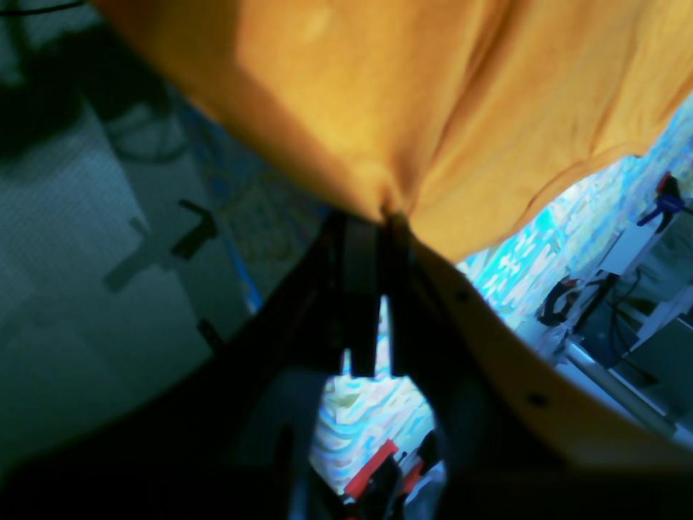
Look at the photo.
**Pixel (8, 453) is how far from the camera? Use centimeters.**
About 105.2 centimeters.

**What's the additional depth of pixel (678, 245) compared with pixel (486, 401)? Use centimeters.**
About 201.0 centimeters.

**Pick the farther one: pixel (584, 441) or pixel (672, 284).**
Pixel (672, 284).

